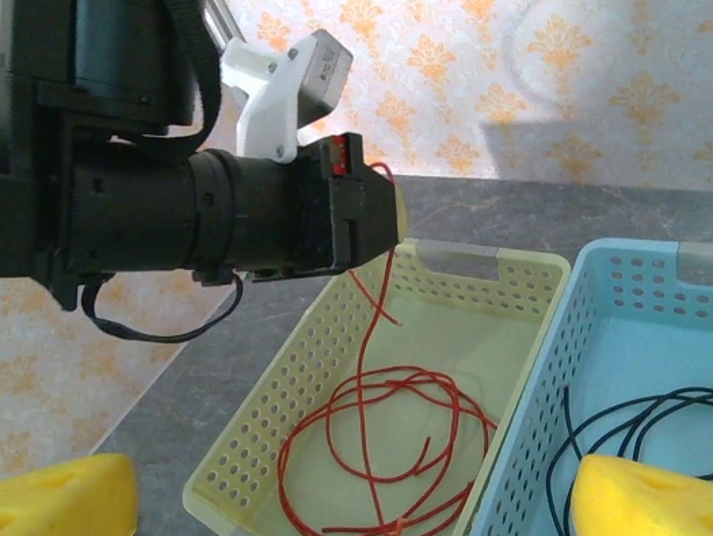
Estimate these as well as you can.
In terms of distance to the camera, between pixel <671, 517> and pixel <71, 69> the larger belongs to pixel <71, 69>.
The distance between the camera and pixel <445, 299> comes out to 524 mm.
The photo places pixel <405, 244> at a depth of 501 mm.
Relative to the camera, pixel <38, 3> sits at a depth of 177 mm.
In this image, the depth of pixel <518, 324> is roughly 483 mm.
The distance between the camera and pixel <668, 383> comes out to 393 mm.
